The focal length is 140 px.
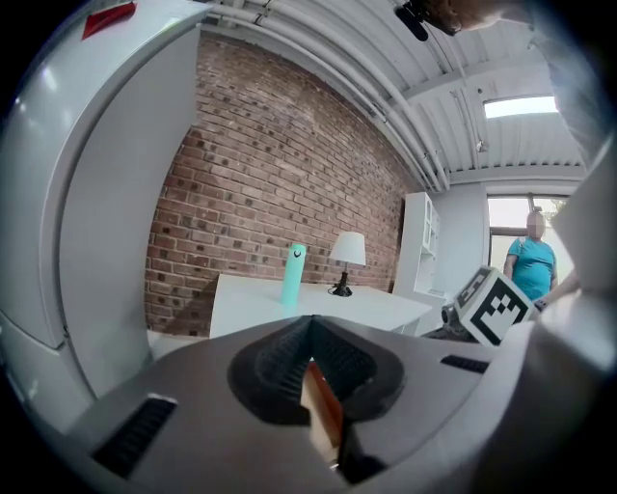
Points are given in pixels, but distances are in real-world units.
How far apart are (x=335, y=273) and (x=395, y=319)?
1.991ft

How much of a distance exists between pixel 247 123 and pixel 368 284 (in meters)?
1.589

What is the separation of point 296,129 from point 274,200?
528 millimetres

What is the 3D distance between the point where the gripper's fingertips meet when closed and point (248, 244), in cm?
71.0

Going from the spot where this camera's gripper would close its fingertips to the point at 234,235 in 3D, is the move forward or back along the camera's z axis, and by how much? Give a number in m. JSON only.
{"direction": "forward", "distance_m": 0.584}

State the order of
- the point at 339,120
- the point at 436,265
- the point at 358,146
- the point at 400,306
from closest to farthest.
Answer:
the point at 400,306 → the point at 339,120 → the point at 358,146 → the point at 436,265

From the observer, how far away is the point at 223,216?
0.654 m

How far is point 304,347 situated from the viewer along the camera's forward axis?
0.096 m

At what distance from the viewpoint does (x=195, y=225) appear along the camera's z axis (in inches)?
23.04

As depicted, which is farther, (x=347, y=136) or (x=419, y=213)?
(x=419, y=213)

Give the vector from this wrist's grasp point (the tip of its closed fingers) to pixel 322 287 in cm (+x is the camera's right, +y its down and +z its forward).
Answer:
(8.0, 20.3, 81.0)

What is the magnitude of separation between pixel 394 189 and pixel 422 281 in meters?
1.406

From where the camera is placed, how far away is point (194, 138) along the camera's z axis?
51.6cm

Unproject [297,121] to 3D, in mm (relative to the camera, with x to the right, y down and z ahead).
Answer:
(-78, -865, 805)

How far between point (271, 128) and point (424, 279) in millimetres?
2529

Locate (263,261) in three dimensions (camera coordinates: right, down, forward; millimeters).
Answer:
(-252, 80, 787)

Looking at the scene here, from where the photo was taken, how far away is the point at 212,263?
0.643 m

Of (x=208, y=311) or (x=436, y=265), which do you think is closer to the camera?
(x=208, y=311)

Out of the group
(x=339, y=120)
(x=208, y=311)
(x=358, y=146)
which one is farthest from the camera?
(x=358, y=146)

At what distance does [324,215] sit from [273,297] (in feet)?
2.169

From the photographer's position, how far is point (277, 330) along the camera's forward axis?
8.4 centimetres

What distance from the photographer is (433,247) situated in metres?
1.770

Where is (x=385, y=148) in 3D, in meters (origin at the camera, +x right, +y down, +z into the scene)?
(0.898, -1.175, 1.401)

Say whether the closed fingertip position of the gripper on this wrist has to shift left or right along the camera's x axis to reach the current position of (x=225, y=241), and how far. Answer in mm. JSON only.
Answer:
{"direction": "left", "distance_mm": 428}

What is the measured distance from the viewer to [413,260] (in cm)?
141.7

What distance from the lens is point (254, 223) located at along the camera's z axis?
0.747m
